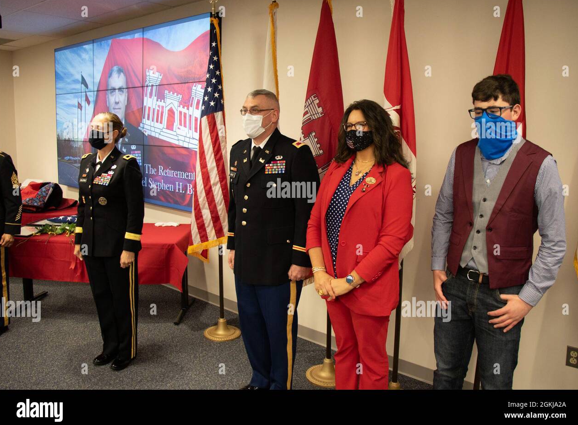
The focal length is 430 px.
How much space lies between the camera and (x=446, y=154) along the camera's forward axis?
252cm

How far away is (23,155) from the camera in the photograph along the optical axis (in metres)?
7.02

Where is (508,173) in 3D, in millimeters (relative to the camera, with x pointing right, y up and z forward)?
(857, 153, 1658)

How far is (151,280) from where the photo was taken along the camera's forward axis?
3558 mm

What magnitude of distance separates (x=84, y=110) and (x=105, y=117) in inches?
133

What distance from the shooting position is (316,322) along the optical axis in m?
3.35

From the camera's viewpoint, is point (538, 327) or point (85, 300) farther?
point (85, 300)

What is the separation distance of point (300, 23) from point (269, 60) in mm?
503

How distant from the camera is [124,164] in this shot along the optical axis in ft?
8.71

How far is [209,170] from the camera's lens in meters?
3.23

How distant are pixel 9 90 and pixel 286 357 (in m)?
7.05

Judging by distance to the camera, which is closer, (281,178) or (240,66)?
(281,178)

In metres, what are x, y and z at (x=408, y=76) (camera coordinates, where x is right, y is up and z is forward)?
(0.65, 0.74, 2.32)

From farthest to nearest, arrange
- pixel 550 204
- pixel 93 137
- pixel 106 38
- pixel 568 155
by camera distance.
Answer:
pixel 106 38 → pixel 93 137 → pixel 568 155 → pixel 550 204

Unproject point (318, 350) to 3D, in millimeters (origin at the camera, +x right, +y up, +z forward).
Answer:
(221, -1047, 3230)

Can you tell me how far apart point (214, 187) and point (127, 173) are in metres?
0.74

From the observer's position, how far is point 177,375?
282 centimetres

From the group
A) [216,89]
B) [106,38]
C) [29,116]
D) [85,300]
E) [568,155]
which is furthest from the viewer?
[29,116]

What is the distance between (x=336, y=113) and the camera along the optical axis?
8.65 ft

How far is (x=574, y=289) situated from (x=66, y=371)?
3110 mm

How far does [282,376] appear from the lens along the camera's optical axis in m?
2.35

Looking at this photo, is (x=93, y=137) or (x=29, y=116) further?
(x=29, y=116)

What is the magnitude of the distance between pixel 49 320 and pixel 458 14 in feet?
12.9
